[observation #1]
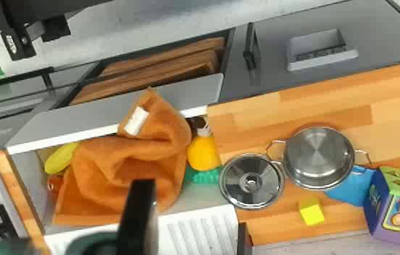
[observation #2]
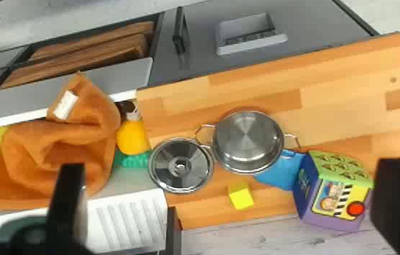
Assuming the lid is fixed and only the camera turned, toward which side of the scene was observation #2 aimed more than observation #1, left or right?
right
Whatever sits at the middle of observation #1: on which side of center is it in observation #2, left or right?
left
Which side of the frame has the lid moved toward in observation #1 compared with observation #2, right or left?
right
